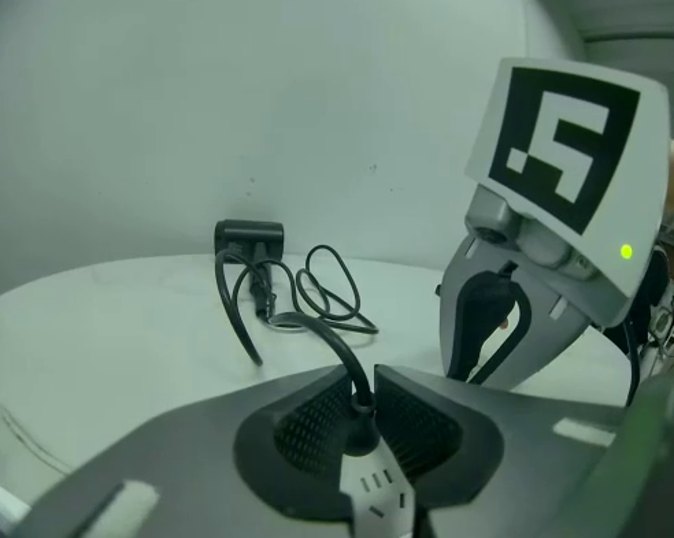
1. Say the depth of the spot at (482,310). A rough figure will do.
0.14 meters
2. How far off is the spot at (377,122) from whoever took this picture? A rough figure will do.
0.37 meters
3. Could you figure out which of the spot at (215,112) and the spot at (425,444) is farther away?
The spot at (215,112)
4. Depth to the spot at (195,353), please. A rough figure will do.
0.16 meters
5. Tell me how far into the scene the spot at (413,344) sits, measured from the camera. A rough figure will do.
0.23 meters
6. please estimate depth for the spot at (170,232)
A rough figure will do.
0.36 meters
